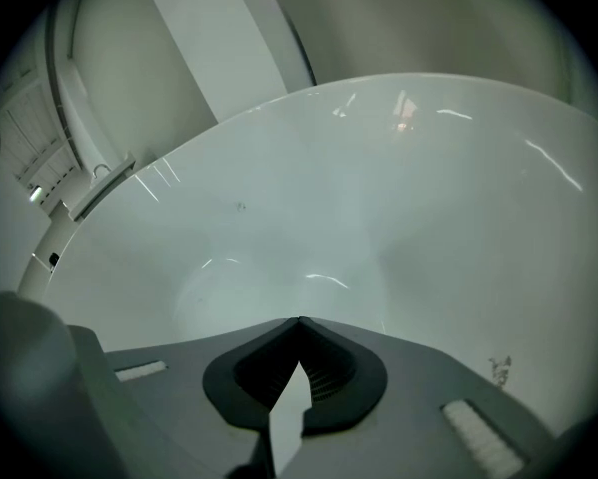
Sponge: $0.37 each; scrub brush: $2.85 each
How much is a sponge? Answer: A sponge costs $0.37.
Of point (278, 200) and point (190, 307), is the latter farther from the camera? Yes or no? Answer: yes
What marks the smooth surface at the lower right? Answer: A small dark smudge
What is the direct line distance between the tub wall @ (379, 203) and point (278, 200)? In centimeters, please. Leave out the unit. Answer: 21.9
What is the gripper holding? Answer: Nothing is clearly held; a pale pointed shape shows at its dark centre, but it may just be a gap.
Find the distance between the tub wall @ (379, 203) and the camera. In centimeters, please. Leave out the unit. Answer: 24.0
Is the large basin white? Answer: Yes, it's white.
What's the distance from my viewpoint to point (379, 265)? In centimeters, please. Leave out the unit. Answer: 32.0
